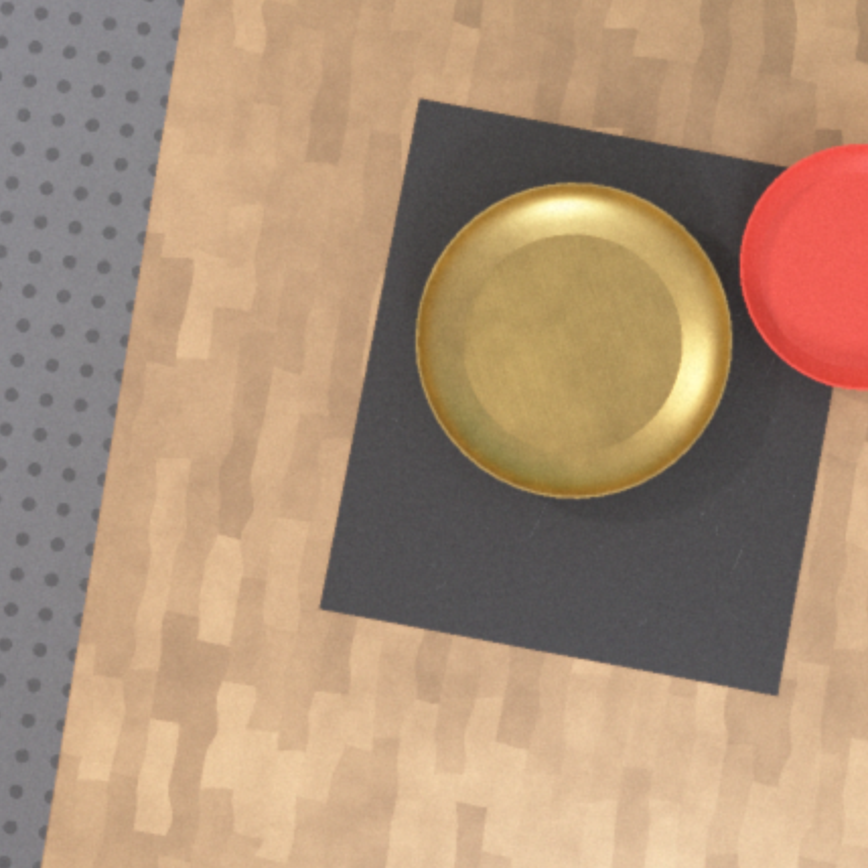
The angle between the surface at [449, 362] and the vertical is 61°.
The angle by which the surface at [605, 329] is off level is 0°.
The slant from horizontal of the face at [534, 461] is 29°.
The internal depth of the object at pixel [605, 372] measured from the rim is 34 millimetres.
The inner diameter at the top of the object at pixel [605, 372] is 255 millimetres.
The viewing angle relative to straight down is 6°.
